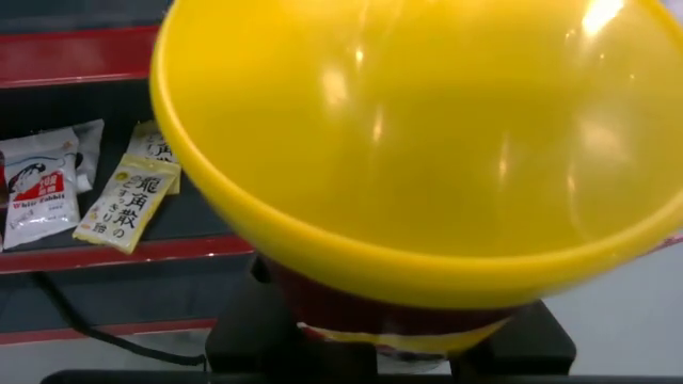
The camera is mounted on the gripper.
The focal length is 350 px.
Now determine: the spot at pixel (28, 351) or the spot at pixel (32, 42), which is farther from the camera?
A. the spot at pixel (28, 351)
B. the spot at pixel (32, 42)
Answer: A
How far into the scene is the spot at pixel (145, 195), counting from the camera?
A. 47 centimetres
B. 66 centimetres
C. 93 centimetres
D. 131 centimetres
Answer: B
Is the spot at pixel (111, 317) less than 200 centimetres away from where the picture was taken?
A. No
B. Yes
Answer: B
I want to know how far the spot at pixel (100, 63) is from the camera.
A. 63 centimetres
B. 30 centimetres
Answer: B
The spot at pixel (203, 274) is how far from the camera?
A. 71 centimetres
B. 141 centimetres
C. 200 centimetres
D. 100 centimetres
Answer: D
